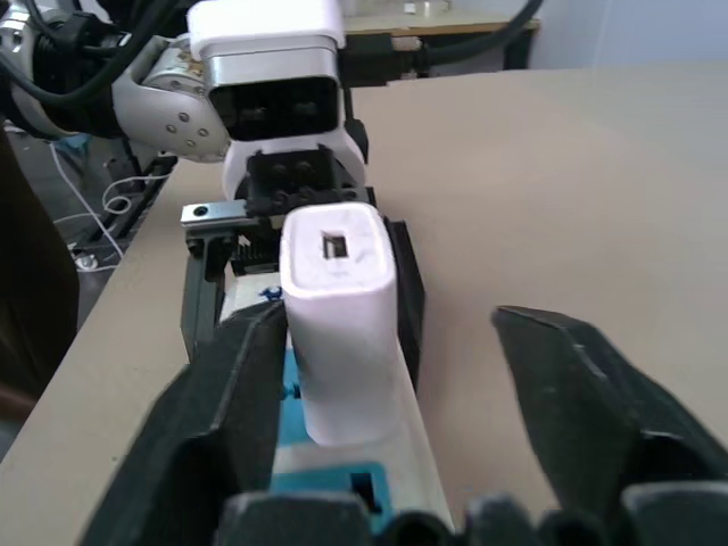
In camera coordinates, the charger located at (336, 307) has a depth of 9 cm.
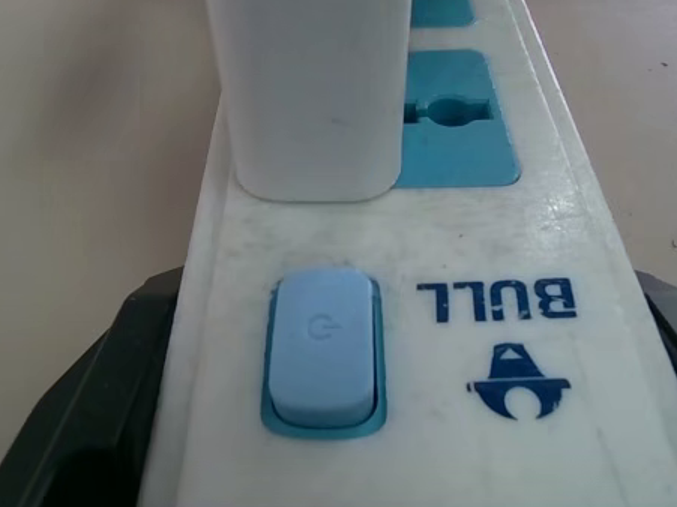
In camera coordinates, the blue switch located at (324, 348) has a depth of 6 cm.
